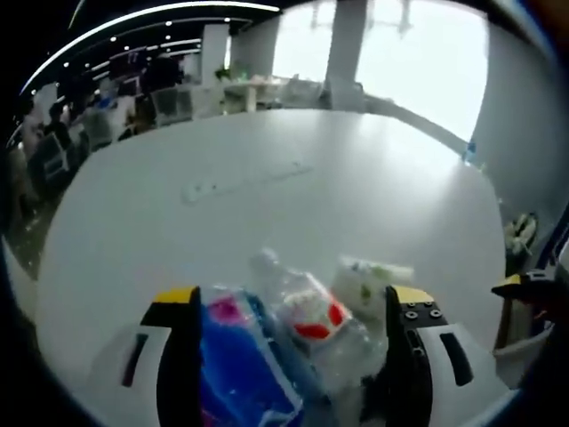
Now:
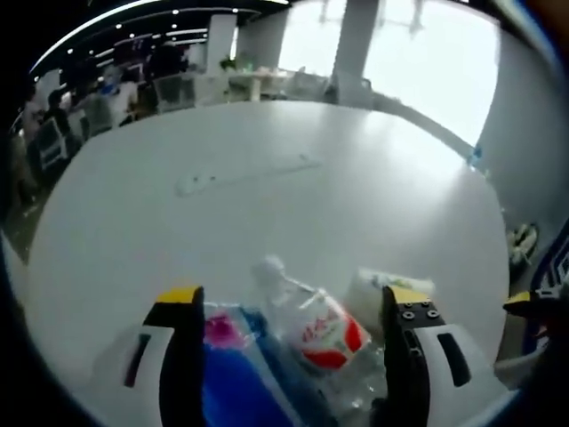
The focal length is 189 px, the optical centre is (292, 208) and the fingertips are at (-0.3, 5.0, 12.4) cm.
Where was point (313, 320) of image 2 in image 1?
[300, 299]
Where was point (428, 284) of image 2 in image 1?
[408, 269]
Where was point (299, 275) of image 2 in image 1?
[292, 266]
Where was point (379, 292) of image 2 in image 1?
[359, 276]
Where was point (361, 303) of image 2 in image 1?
[345, 287]
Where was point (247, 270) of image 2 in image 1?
[245, 264]
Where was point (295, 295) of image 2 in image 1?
[286, 279]
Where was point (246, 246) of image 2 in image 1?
[245, 243]
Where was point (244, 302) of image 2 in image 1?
[247, 287]
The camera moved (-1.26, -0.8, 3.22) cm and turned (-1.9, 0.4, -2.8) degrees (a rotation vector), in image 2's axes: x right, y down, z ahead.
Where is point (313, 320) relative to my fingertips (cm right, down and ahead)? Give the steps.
In image 1: (300, 299)
Lens distortion: too large to triangulate
Depth by eye ~ 11.9 cm
Right of the camera ~ 1.5 cm
Down from the camera ~ 8.1 cm
From the fingertips = (right, down, depth) - fingertips = (1.5, 8.1, 11.9) - (-0.3, 5.0, 12.4) = (1.8, 3.1, -0.5) cm
Is that point where the fingertips would close? no
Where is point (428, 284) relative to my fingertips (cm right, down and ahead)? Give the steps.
In image 1: (408, 269)
Lens distortion: too large to triangulate
Depth by eye ~ 13.4 cm
Right of the camera ~ 12.9 cm
Down from the camera ~ 7.2 cm
From the fingertips = (right, down, depth) - fingertips = (12.9, 7.2, 13.4) - (-0.3, 5.0, 12.4) = (13.2, 2.2, 1.0) cm
Is that point where the fingertips would close? no
